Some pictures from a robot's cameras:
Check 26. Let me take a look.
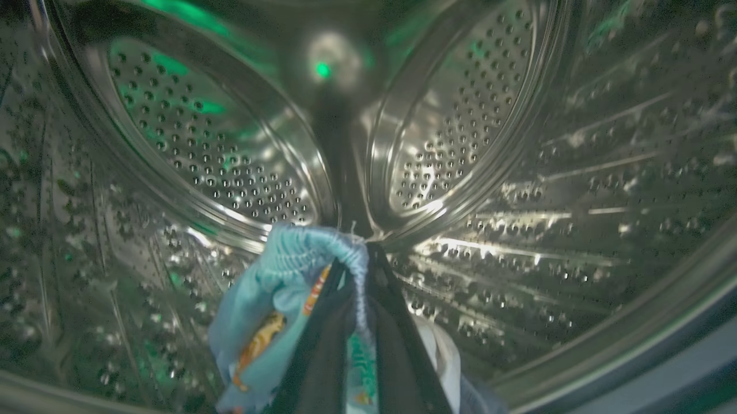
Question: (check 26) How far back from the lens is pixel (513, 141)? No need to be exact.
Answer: 314 millimetres.

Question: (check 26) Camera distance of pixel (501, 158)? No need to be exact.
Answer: 323 millimetres.

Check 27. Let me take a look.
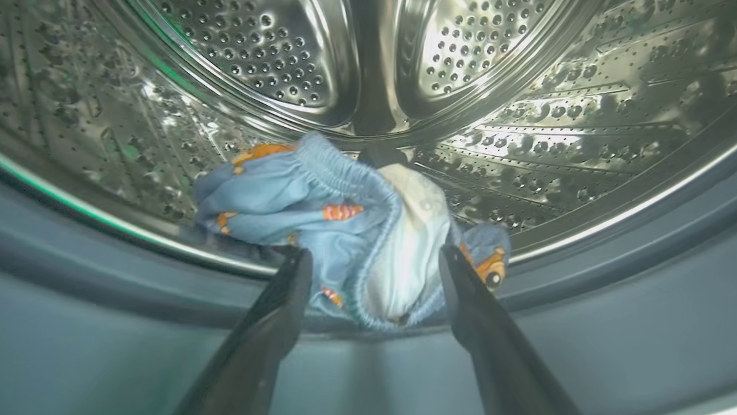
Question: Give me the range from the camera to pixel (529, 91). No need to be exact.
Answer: 336 millimetres.

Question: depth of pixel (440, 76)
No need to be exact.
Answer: 363 millimetres.

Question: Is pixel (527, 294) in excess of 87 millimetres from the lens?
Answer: Yes.

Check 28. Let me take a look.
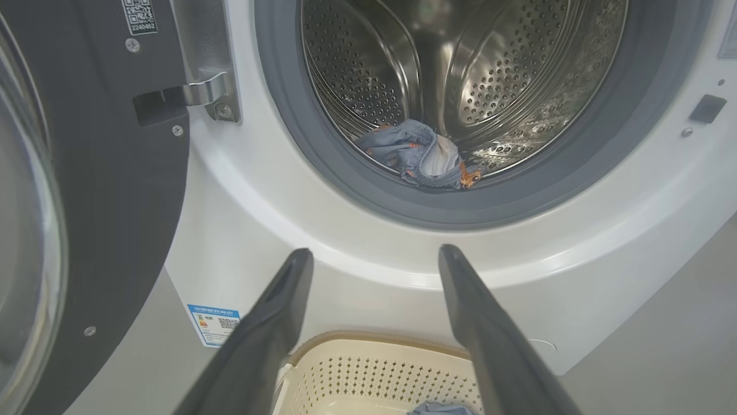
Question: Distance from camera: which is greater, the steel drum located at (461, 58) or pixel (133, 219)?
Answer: The steel drum located at (461, 58).

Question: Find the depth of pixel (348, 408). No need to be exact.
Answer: 457 millimetres.

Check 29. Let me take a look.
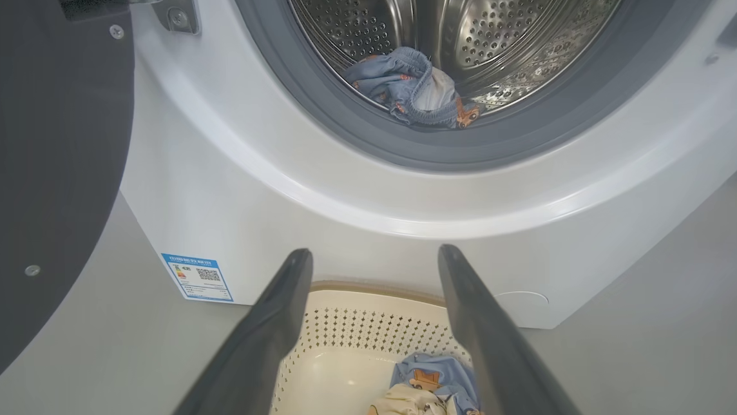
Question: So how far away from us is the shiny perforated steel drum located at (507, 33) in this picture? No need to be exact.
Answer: 512 millimetres.

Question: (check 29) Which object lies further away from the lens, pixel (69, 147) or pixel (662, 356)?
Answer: Pixel (662, 356).

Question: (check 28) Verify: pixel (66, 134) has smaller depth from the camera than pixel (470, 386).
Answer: Yes.

